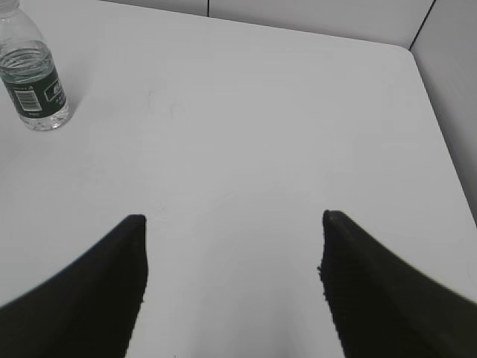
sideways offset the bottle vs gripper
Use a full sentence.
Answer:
Seen from the wrist camera, the bottle is offset from the fingertips by 0.218m to the left.
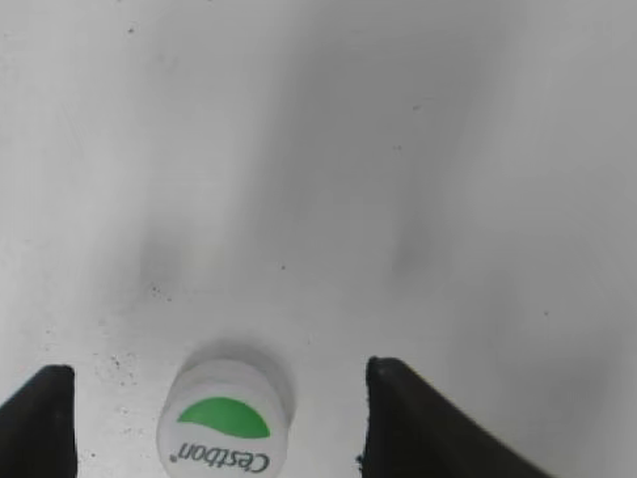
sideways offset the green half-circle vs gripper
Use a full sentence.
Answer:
Seen from the wrist camera, the green half-circle is offset from the fingertips by 0.003m to the right.
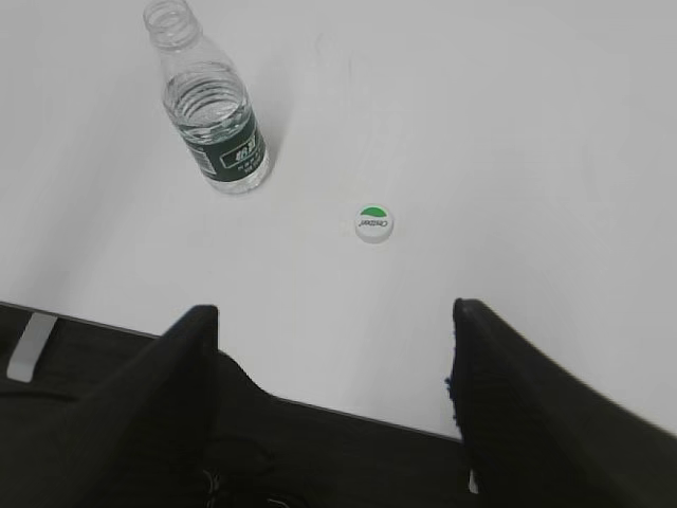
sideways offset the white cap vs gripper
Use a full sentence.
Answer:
Seen from the wrist camera, the white cap is offset from the fingertips by 0.037m to the right.
